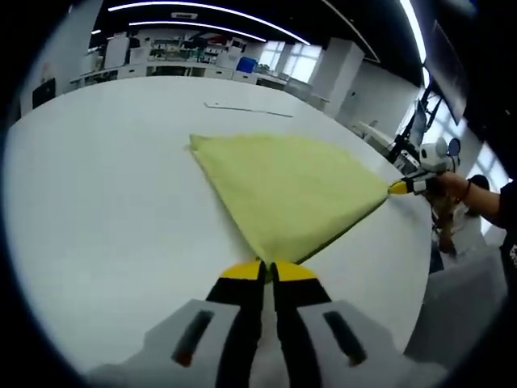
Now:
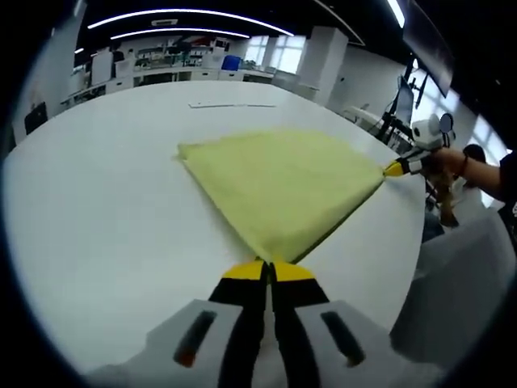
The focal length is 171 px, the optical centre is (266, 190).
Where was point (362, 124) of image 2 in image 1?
[370, 141]
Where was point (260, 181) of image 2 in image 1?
[287, 208]
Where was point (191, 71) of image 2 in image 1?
[205, 68]
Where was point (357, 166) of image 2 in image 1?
[375, 193]
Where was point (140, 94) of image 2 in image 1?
[153, 84]
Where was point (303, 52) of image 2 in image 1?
[318, 62]
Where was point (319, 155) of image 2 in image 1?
[341, 179]
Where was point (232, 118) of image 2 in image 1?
[249, 124]
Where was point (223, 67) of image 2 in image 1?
[238, 68]
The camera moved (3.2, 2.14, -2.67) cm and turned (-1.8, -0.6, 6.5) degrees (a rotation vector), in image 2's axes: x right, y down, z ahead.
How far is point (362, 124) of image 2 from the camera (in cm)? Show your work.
Match in image 1: (370, 141)
Lens distortion: too large to triangulate
Depth ≈ 201.5 cm
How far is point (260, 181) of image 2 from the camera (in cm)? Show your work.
Match in image 1: (287, 208)
Lens distortion: small
Corrected for the turn = (287, 208) rotated by (1.8, 0.6, -6.5) degrees = (290, 200)
Shift in x = 290 − 260 = 30 px
Pixels from centre = 290 − 266 = 24 px
Depth = (focal length × move right − pixels from centre × move ahead) / shift = (171 × 3.2 − 24 × (-2.67)) / 30 = (547.2 − (-64.08)) / 30 = 611.28 / 30 = 20.4 cm
